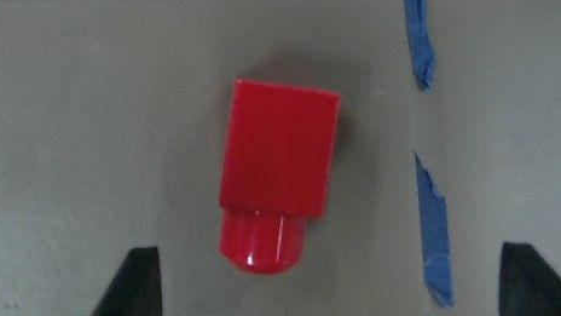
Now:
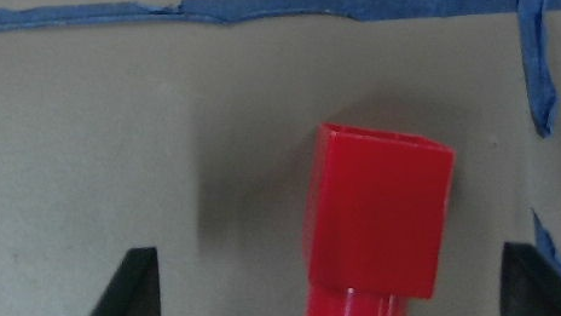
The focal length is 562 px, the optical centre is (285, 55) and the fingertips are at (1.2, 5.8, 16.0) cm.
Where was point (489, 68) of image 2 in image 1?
[378, 32]
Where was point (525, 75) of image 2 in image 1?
[408, 39]
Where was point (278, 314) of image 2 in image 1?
[199, 243]
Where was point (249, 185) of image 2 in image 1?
[173, 133]
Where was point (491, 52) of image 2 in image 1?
[380, 19]
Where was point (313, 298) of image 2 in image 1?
[225, 221]
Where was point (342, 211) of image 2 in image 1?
[249, 146]
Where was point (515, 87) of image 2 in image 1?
[400, 49]
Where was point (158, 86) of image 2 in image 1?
[90, 47]
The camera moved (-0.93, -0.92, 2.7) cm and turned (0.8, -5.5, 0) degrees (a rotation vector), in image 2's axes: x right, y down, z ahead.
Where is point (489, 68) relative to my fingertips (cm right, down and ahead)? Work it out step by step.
In image 1: (378, 32)
Lens distortion: small
Corrected for the turn = (378, 32) rotated by (-0.8, 5.5, 0) degrees = (434, 39)
Parallax in x = 434 − 489 = -55 px
Pixels from centre = 434 − 285 = 149 px
Depth = (focal length × move right − pixels from centre × move ahead) / parallax = (562 × (-0.93) − 149 × 2.7) / (-55) = (-522.66 − 402.3) / (-55) = -924.96 / (-55) = 16.8 cm
Right of the camera = (x − centre x) × depth / focal length = (489 − 285) × 16.8 / 562 = 6.1 cm
Down from the camera = (y − centre y) × depth / focal length = (68 − 55) × 16.8 / 562 = 0.4 cm
From the fingertips = (right, down, depth) − fingertips = (6.1, 0.4, 16.8) − (1.2, 5.8, 16.0) = (4.9, -5.4, 0.8) cm
If I closed now, would that point be between the fingertips? no
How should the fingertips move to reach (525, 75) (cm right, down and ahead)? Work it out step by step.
In image 1: (408, 39)
Lens distortion: small
Corrected for the turn = (408, 39) rotated by (-0.8, 5.5, 0) degrees = (466, 47)
Parallax in x = 466 − 525 = -59 px
Pixels from centre = 466 − 285 = 181 px
Depth = (focal length × move right − pixels from centre × move ahead) / parallax = (562 × (-0.93) − 181 × 2.7) / (-59) = (-522.66 − 488.7) / (-59) = -1011.36 / (-59) = 17.1 cm
Right of the camera = (x − centre x) × depth / focal length = (525 − 285) × 17.1 / 562 = 7.3 cm
Down from the camera = (y − centre y) × depth / focal length = (75 − 55) × 17.1 / 562 = 0.6 cm
From the fingertips = (right, down, depth) − fingertips = (7.3, 0.6, 17.1) − (1.2, 5.8, 16.0) = (6.1, -5.2, 1.1) cm
If I closed now, would that point be between the fingertips? no
